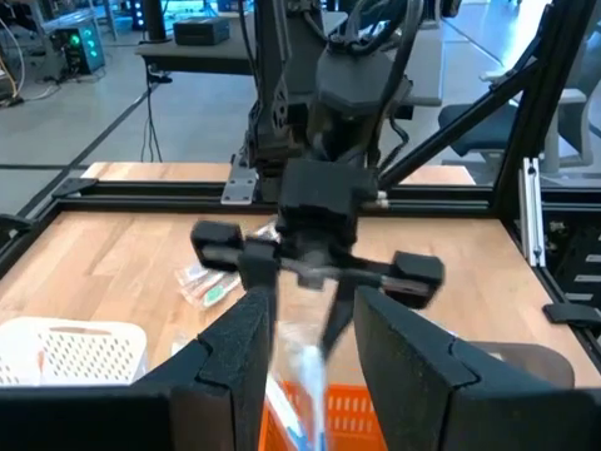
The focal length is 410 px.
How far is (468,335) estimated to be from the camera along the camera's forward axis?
46.6 centimetres

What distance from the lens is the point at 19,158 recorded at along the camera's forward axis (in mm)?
2769

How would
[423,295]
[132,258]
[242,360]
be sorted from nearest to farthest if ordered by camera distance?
1. [242,360]
2. [423,295]
3. [132,258]

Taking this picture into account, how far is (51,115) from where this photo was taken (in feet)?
11.265

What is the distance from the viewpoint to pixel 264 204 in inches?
25.53

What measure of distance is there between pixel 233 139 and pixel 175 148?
0.415 metres

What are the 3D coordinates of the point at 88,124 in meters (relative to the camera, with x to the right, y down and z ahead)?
(-1.782, -0.846, 3.269)

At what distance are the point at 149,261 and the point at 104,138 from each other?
9.461 feet

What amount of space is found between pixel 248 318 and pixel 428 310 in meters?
0.449

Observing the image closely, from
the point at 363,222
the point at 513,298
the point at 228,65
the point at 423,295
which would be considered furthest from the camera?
the point at 228,65

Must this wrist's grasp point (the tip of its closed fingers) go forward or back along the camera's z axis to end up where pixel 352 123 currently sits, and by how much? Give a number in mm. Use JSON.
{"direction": "forward", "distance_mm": 178}

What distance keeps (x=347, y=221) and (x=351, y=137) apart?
0.210 feet

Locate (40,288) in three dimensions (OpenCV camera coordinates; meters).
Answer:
(-0.344, 0.084, 0.508)

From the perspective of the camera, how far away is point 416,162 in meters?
0.598

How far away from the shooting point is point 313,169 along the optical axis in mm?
265

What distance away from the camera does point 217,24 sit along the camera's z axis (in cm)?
101.0

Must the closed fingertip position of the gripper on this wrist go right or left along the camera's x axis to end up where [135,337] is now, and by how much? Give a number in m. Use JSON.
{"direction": "left", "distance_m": 0.152}

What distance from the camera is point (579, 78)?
5.760ft

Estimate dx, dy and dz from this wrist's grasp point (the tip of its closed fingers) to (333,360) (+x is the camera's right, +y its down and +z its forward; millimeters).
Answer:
(32, 123, 324)

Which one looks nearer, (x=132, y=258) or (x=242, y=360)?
(x=242, y=360)

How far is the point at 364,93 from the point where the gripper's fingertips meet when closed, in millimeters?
204

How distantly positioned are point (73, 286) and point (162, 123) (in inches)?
116.17

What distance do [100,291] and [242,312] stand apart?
49.1 cm

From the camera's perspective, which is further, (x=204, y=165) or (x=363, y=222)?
(x=204, y=165)

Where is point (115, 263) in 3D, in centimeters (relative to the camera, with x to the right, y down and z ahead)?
(-26.0, 5.4, 55.1)

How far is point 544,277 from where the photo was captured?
544mm

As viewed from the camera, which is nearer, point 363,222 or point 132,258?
point 132,258
